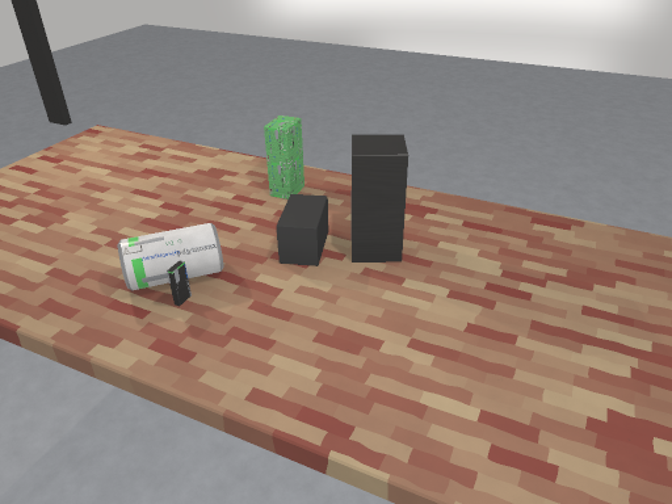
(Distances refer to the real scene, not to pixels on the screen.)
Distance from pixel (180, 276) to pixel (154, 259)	4.2 centimeters
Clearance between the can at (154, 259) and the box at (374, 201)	17.1 centimeters
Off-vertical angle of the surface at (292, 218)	90 degrees
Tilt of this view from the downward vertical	56 degrees
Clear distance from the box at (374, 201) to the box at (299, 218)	3.5 centimeters
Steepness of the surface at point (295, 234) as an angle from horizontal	89 degrees
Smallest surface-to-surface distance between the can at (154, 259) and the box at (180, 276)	1.1 centimeters
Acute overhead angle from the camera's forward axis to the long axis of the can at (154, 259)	70 degrees
